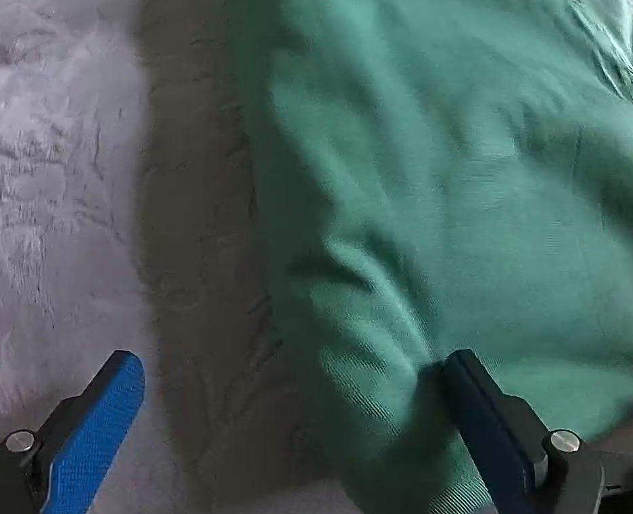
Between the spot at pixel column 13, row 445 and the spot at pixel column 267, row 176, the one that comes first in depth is the spot at pixel column 13, row 445.
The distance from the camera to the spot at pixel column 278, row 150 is 11.9 cm.
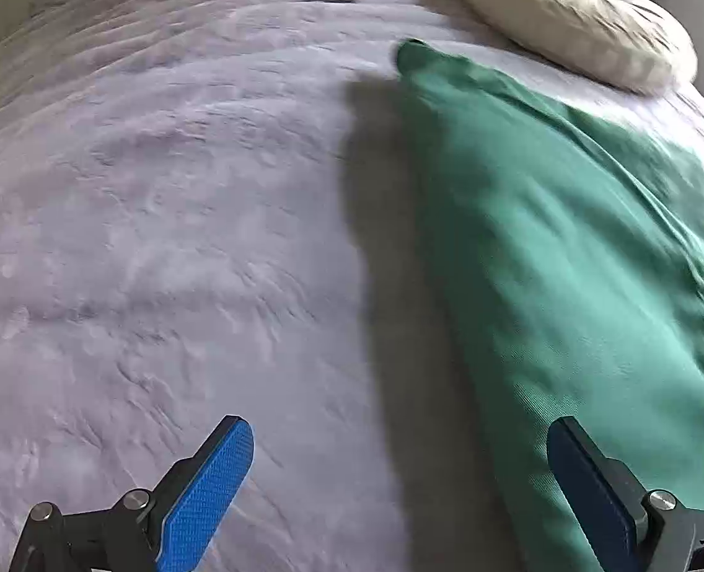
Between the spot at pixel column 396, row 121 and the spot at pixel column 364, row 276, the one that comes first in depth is the spot at pixel column 364, row 276.
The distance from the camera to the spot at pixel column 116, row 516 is 6.0 cm.
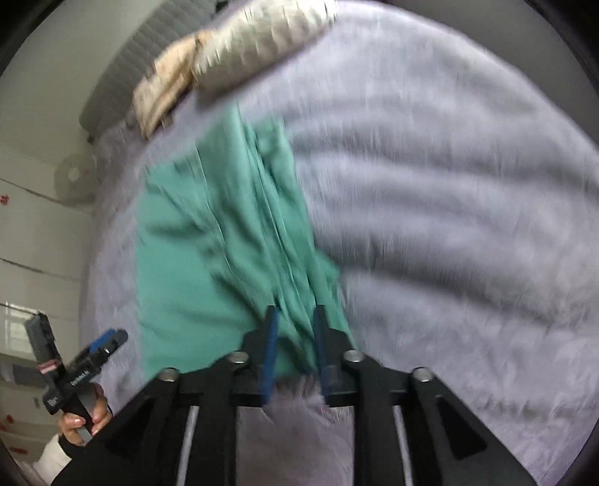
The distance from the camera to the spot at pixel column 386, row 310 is 17.3 cm.
